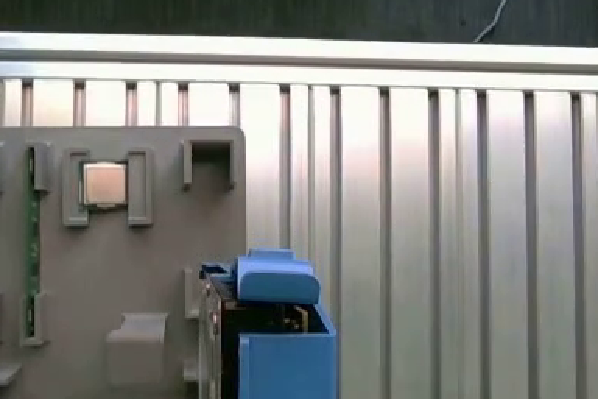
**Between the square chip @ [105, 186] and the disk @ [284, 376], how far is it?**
13.6 inches

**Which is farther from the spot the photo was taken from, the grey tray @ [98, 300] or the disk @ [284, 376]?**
the grey tray

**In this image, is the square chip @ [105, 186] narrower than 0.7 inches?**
no

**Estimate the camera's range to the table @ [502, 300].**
19.0 inches

